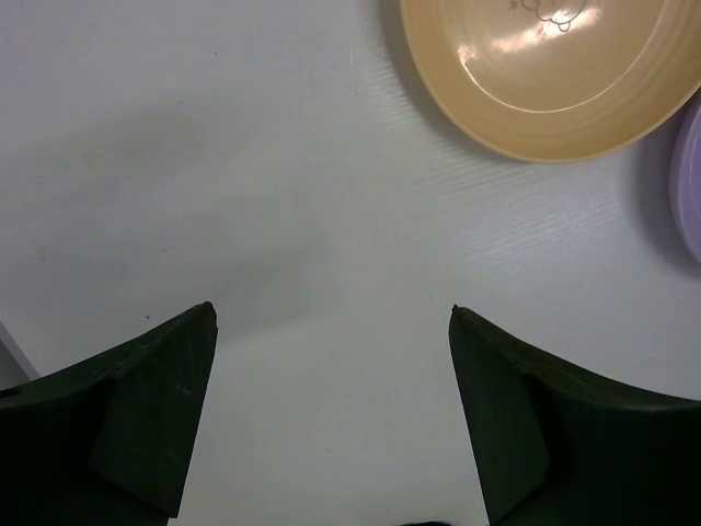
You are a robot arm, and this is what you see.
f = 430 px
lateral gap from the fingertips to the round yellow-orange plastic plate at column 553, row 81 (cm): right by 13
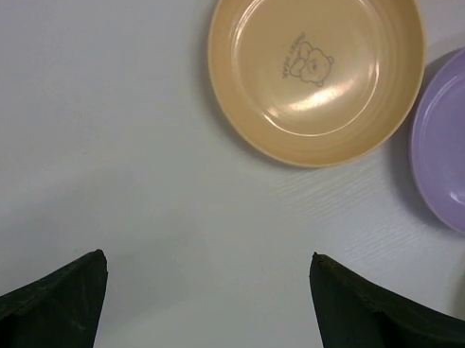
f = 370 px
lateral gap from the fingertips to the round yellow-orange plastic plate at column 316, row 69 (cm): right by 9
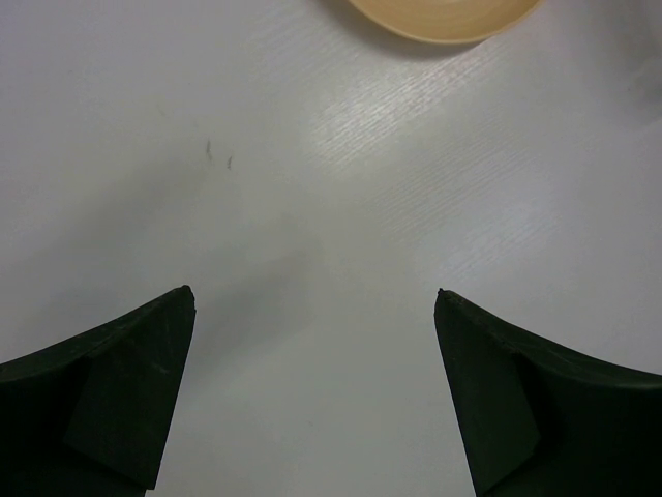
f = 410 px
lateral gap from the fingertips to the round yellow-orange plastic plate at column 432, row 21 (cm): right by 8
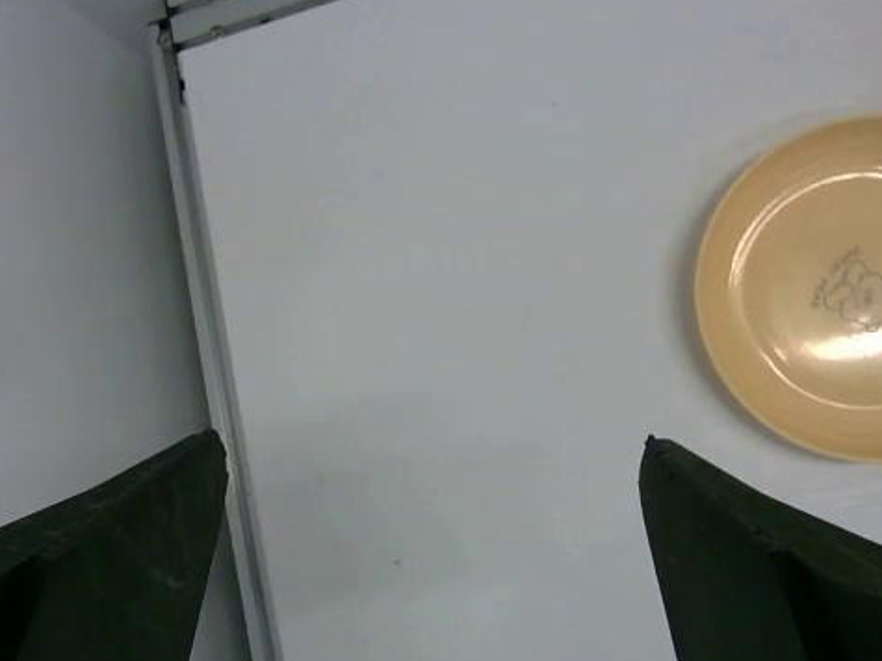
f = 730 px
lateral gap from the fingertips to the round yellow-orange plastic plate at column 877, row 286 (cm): right by 25
